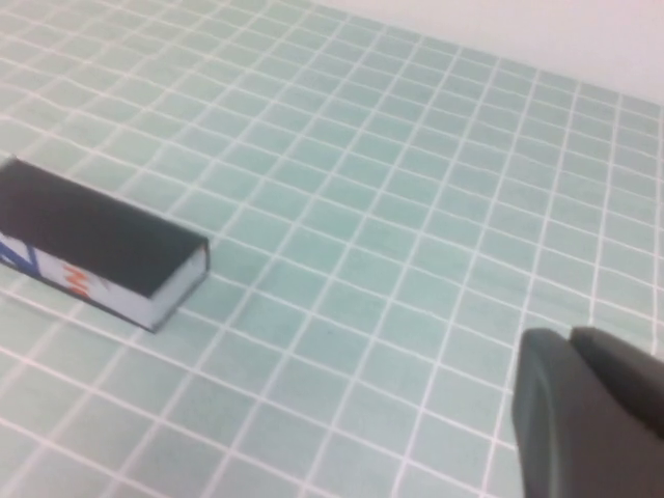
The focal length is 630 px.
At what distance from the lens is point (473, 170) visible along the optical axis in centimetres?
60.1

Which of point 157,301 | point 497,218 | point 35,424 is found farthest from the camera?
point 497,218

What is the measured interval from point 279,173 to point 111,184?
0.465ft

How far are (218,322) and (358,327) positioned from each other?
3.87 inches

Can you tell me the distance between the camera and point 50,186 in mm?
461

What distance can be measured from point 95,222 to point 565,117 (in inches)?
19.94

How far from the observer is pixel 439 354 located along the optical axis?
439 mm

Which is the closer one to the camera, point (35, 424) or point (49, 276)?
point (35, 424)

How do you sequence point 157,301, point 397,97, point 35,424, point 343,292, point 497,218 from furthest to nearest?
point 397,97
point 497,218
point 343,292
point 157,301
point 35,424

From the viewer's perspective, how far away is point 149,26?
2.377 feet

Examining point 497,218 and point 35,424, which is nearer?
point 35,424

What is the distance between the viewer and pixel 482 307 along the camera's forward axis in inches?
18.74

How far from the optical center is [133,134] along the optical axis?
57.7 centimetres

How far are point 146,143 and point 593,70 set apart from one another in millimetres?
521

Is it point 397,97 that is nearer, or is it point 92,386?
point 92,386

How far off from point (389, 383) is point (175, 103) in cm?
36.7

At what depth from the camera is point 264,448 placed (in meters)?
0.37

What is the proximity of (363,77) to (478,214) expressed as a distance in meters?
0.24

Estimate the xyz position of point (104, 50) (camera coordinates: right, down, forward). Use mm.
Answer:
(-240, -226, 675)

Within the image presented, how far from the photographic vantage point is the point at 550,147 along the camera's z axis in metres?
0.65

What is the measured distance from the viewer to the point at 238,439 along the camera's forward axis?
37.4 centimetres

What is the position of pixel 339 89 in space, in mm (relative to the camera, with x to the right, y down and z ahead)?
(11, -186, 678)

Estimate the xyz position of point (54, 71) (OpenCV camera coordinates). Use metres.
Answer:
(-0.275, -0.192, 0.635)
